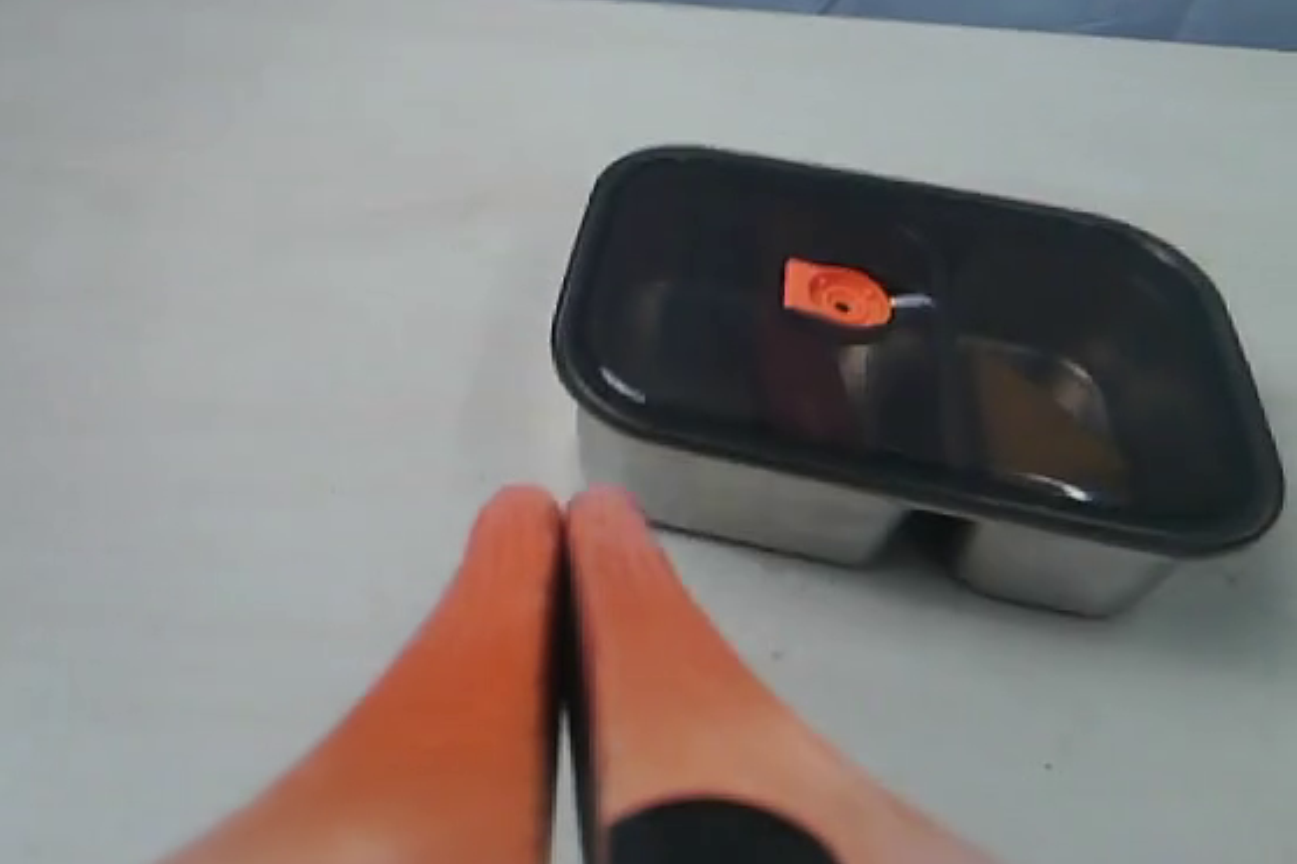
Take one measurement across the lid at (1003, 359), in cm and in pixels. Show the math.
True size ≈ 22.2 cm
Opposite edges: (566, 273), (1261, 410)
Size in pixels = √((1261 - 566)² + (410 - 273)²) = 708 px
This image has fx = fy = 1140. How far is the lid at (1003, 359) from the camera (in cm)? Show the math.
Distance from the camera = focal length × true size / size in pixels = 1140 × 22.2 / 708 = 35.7 cm
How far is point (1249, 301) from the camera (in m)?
0.503
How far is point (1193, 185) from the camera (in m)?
0.567
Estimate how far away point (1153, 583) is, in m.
0.358
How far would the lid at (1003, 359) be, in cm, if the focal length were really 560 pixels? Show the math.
Distance from the camera = focal length × true size / size in pixels = 560 × 22.2 / 708 = 17.6 cm
